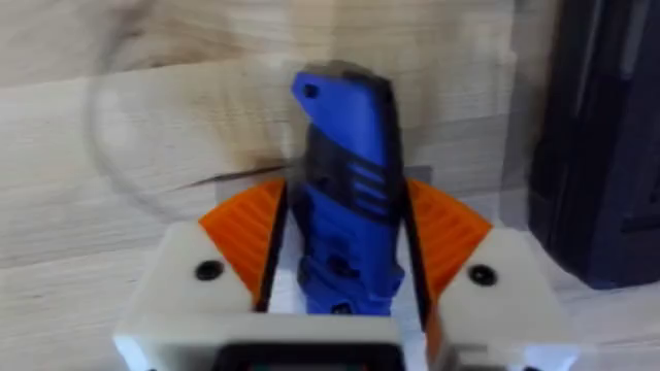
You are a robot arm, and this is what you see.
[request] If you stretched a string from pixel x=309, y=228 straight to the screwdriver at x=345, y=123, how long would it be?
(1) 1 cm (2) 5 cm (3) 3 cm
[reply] 2
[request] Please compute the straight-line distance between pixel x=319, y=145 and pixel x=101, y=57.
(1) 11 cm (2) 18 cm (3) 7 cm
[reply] 1
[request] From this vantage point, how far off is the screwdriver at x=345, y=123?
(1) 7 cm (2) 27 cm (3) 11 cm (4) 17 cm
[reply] 4
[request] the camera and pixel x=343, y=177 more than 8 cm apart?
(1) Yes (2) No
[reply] 1
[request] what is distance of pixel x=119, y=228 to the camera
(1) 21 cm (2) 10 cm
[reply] 1
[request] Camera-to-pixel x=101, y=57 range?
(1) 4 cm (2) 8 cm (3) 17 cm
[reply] 3
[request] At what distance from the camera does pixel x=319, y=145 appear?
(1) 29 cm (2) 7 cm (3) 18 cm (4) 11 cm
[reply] 3
